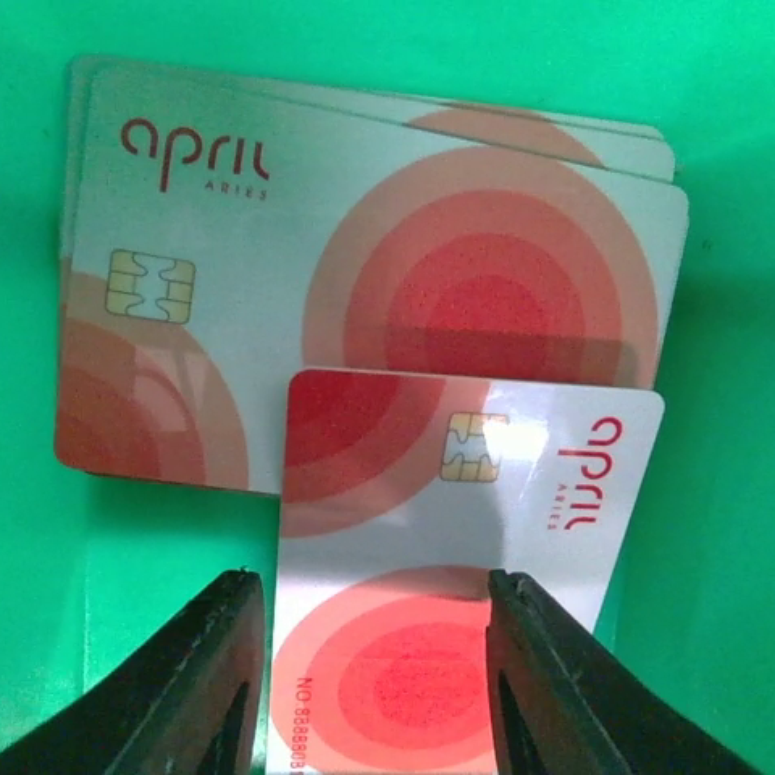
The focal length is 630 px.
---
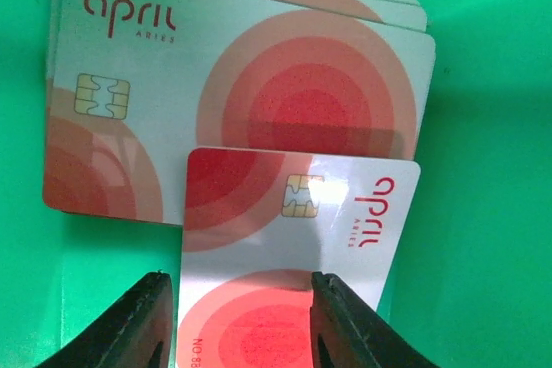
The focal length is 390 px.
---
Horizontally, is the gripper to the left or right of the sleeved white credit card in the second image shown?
right

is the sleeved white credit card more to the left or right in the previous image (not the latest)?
left

